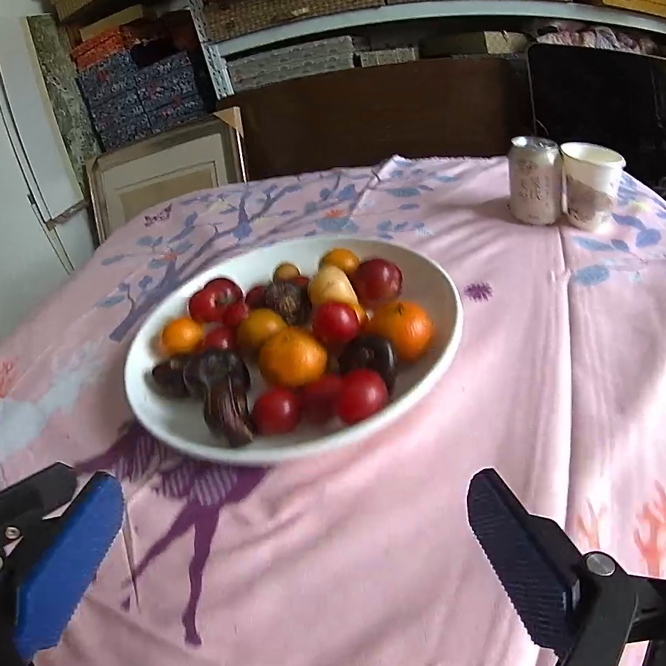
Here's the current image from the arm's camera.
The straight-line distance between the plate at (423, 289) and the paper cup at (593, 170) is 243 mm.
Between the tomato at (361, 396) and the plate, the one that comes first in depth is the tomato.
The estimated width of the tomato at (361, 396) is 29 mm.
